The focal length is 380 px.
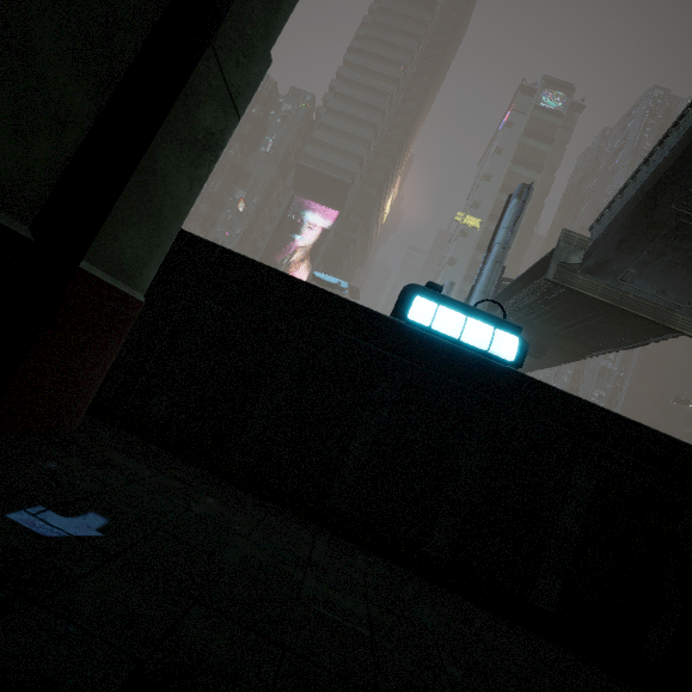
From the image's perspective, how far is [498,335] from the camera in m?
3.68

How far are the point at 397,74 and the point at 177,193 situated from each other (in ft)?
241

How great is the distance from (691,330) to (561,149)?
75682mm

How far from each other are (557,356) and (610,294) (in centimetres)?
792

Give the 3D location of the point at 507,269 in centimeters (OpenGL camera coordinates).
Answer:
(2836, 1350, -6817)

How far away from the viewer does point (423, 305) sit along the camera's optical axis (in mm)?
3727

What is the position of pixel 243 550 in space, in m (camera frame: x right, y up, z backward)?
(-0.61, -1.21, -2.25)

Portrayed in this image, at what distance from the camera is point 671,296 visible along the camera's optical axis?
12.3m

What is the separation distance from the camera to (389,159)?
6637 centimetres

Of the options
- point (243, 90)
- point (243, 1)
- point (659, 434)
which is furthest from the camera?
point (659, 434)

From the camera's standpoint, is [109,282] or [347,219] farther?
[347,219]

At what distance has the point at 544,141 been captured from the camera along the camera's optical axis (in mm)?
69459

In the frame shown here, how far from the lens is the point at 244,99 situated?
3.24 m

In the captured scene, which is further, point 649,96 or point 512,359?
point 649,96

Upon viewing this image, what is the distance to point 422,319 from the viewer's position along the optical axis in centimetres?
367

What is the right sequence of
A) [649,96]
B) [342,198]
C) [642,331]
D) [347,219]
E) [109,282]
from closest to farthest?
[109,282] → [642,331] → [342,198] → [347,219] → [649,96]

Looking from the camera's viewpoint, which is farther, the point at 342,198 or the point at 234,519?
the point at 342,198

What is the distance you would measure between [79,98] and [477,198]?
77562mm

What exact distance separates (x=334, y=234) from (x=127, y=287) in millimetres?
61867

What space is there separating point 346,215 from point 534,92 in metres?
46.5

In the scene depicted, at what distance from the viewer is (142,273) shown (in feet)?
9.54

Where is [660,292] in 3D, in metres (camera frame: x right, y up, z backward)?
(9.83, 1.69, -12.27)

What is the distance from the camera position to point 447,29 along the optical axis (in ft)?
232
